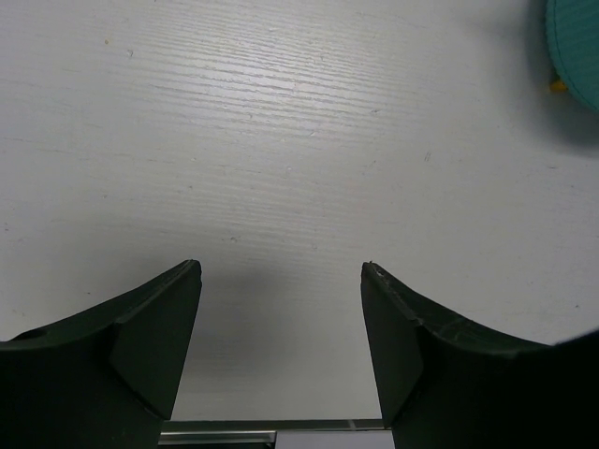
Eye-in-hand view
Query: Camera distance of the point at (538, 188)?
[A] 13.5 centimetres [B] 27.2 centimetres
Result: B
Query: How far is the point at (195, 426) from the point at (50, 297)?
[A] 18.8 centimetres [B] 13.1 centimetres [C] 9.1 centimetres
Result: B
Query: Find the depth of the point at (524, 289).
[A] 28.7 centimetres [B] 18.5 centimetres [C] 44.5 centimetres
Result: A
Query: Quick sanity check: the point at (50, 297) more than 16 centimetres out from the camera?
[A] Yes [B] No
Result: A
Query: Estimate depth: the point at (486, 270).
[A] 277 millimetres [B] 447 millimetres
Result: A
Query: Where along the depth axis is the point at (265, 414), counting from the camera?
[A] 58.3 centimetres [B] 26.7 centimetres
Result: B
